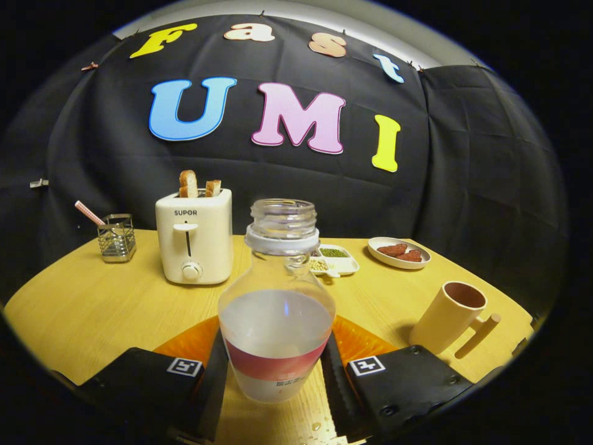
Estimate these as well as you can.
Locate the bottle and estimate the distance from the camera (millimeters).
276,321, 80 millimeters
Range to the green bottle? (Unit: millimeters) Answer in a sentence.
I can't see the green bottle here.
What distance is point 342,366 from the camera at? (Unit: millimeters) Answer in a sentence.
Point 342,366 sits about 70 millimeters away.
